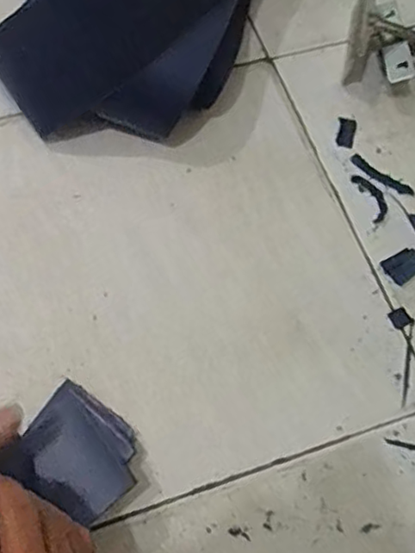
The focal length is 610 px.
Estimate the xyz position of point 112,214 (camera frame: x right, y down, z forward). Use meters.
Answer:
(-0.092, -0.060, 0.583)

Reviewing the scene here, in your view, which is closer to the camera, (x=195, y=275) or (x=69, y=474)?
(x=69, y=474)

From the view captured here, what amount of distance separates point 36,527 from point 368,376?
1.089ft

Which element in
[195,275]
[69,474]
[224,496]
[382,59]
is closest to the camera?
[69,474]

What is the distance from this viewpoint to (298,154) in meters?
0.636

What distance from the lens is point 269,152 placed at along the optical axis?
632 millimetres

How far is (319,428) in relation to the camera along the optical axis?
54.2 centimetres

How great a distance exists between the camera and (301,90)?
0.671 meters

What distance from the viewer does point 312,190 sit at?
623mm

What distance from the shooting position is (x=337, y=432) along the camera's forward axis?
0.542 metres

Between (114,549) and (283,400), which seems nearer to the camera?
(114,549)

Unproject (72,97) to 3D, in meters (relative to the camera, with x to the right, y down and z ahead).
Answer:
(-0.128, -0.170, 0.567)

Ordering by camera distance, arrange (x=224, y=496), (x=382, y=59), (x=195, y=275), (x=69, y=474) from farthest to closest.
(x=382, y=59) → (x=195, y=275) → (x=224, y=496) → (x=69, y=474)

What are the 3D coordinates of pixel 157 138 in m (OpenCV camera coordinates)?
(-0.052, -0.141, 0.614)

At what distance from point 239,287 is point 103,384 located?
15.4 centimetres

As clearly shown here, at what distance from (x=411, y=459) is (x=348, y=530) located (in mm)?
83

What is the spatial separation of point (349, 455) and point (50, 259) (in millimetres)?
314

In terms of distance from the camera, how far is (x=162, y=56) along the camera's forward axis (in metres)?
0.555

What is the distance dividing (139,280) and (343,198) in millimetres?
224

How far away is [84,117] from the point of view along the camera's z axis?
0.597 m

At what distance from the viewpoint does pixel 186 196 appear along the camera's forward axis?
0.604 meters

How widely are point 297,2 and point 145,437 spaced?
518mm

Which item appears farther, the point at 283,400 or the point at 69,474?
the point at 283,400
